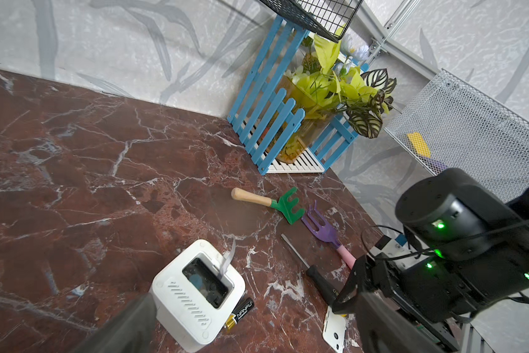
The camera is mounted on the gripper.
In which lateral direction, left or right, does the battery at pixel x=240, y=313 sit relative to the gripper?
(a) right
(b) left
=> (b) left
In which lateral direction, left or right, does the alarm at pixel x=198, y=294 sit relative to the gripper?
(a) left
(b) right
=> (a) left
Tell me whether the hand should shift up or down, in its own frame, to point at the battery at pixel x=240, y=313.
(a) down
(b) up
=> (a) down
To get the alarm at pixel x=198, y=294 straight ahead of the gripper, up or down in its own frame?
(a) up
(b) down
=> (b) down
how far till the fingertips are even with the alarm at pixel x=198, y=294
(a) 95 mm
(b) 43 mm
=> (a) 95 mm
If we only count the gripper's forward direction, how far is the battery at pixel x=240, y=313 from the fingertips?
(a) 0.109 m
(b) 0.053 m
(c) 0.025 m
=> (a) 0.109 m
